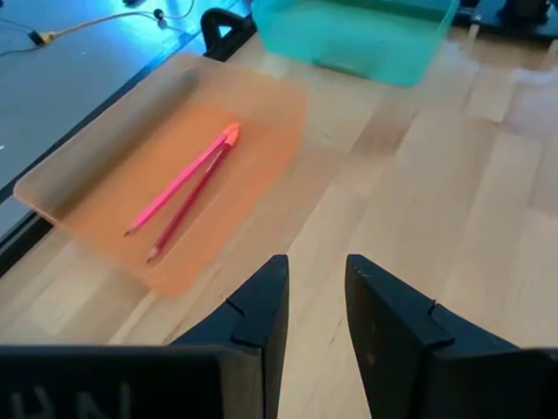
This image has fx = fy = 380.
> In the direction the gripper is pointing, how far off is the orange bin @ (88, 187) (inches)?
12.3 inches
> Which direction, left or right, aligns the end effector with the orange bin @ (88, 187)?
left
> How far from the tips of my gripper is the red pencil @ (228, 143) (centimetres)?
36.2 centimetres
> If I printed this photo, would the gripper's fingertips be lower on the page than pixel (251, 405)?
no
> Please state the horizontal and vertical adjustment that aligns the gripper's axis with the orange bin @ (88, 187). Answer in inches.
left: 9.1 inches / down: 2.5 inches
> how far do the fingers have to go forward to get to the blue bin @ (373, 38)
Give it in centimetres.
42.2 centimetres
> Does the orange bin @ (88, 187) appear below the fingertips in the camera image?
no
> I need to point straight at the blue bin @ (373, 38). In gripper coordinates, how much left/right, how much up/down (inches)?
right: 4.1 inches / up: 4.0 inches
